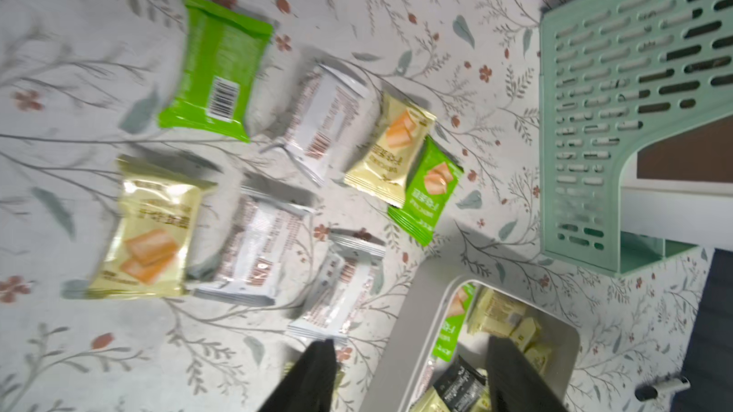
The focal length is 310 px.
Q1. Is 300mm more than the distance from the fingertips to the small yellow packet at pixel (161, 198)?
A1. yes

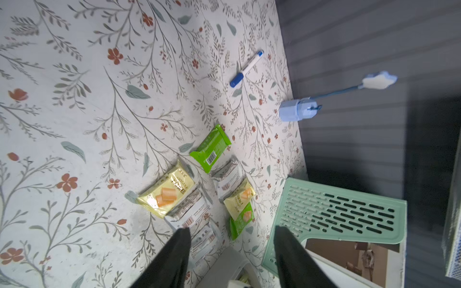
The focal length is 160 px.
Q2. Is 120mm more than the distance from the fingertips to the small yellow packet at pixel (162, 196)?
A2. no

